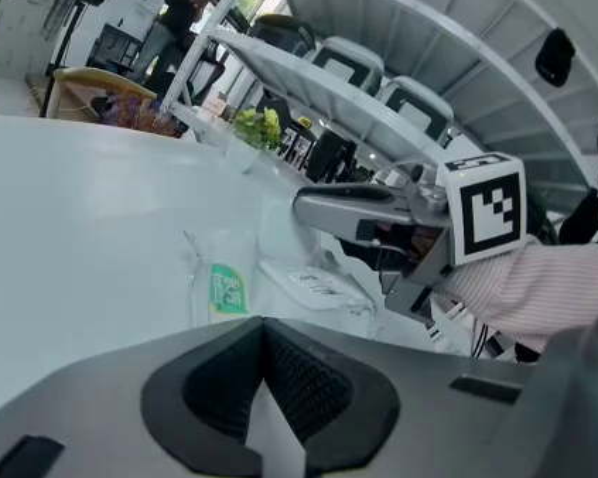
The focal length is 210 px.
How far off is pixel 325,86 from whoever took this picture? 584 mm
How far from pixel 212,166 is pixel 325,86? 479 mm
I'm trying to figure out if pixel 132,111 or pixel 356,53 is closer to the camera. Which? pixel 132,111
